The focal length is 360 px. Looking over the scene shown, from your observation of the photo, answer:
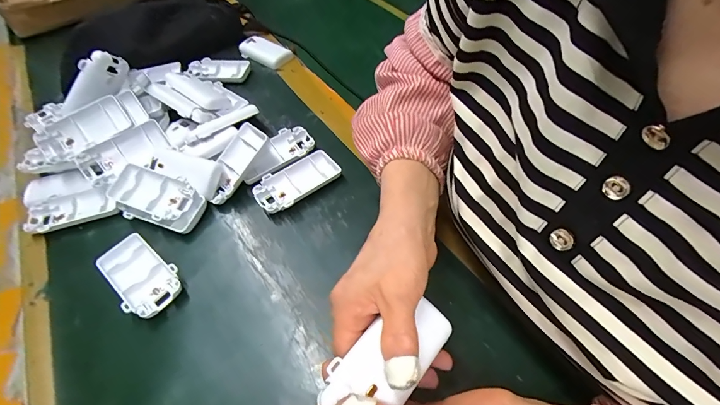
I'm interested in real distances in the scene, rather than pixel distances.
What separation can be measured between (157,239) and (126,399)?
153 mm

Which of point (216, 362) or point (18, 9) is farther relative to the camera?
point (18, 9)

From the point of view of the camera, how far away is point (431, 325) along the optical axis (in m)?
0.238

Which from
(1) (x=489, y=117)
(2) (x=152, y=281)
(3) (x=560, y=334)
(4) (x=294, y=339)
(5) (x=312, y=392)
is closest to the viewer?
(3) (x=560, y=334)

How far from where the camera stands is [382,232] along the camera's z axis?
0.239 metres

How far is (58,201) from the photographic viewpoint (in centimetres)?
41.6

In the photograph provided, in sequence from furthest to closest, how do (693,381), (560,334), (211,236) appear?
(211,236) → (560,334) → (693,381)

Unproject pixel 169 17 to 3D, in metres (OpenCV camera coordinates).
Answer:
(-0.305, -0.296, 0.579)

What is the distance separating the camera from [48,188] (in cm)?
42.6

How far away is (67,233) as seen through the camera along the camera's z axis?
397mm

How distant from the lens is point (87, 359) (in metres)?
0.310

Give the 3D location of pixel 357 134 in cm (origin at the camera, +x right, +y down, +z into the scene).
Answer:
(-0.2, -5.8, 30.9)

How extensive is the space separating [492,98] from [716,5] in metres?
0.118

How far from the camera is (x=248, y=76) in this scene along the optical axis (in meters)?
0.556

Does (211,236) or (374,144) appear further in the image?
(211,236)

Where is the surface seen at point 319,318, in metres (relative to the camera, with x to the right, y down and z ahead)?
(-0.035, 0.101, 0.316)

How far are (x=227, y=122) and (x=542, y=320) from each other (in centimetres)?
38.9

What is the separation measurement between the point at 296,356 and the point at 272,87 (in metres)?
0.381

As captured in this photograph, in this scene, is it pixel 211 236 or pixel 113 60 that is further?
pixel 113 60

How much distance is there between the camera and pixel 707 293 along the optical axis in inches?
5.99

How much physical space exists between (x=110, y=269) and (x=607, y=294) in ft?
1.338

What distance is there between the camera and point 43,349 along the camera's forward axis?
0.320 metres

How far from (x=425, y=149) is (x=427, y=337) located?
141 mm
